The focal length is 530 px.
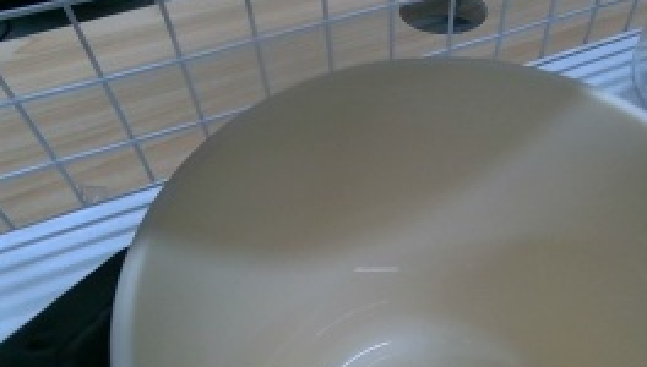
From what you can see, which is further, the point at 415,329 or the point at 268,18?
the point at 268,18

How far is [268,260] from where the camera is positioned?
0.310ft

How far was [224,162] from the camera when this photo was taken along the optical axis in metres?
0.09

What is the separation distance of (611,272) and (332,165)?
5.3 centimetres

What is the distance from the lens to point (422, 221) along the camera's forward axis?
0.10 meters

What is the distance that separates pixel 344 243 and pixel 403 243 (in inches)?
0.52

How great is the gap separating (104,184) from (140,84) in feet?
0.22

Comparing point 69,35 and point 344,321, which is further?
point 69,35

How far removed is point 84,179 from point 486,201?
0.606 ft

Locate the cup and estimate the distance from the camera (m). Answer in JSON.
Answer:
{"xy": [464, 299], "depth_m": 0.112}

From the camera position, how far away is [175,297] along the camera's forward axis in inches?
3.04

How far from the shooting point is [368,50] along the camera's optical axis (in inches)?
10.85

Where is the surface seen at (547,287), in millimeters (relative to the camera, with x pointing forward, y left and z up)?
(98, -44, -20)

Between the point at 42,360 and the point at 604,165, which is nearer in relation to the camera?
the point at 42,360

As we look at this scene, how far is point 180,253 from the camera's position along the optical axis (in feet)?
0.26

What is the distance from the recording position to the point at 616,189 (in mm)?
86

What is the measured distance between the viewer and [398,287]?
0.11 m

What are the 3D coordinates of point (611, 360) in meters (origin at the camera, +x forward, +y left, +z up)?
(0.087, -0.051, -0.031)
